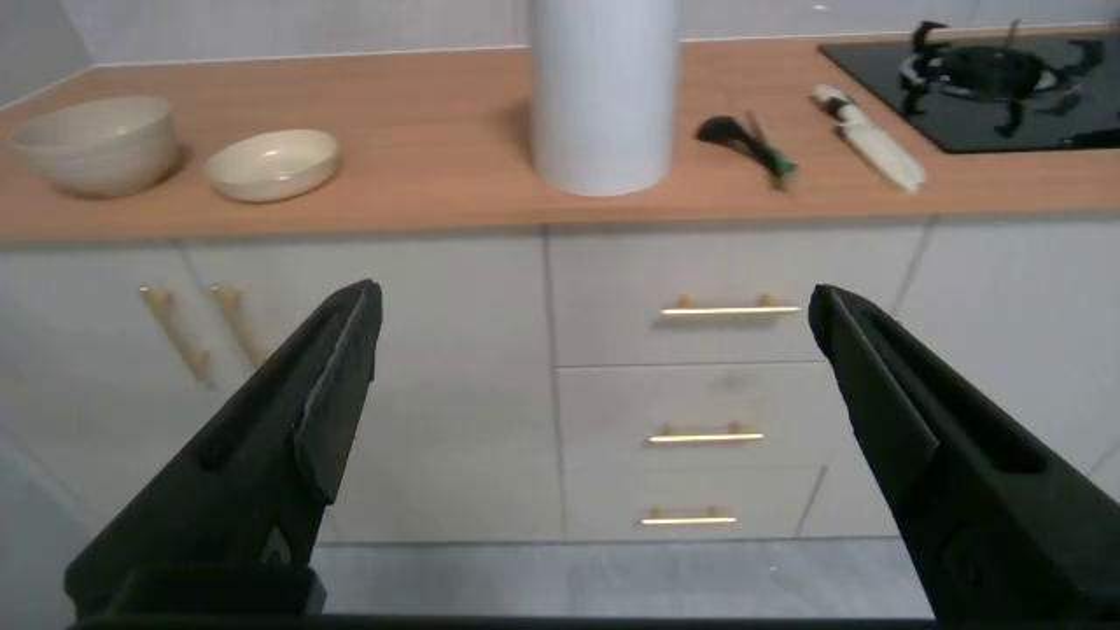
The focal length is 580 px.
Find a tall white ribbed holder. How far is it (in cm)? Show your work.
Location: (602, 88)
Edge pixels: (534, 98), (674, 98)
Size in the image = 674 - 534 = 140 px
Real size ≈ 12.8 cm
Depth = focal length * real size / size in the image = 580 * 12.8 / 140 = 53.0 cm
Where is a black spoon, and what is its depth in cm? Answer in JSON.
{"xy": [744, 142], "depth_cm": 61.1}
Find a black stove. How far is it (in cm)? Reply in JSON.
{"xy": [998, 79], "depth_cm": 72.7}
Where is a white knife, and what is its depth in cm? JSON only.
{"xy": [868, 135], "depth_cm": 62.2}
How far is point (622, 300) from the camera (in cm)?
63.0
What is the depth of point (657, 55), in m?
0.491
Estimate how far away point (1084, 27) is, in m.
0.954
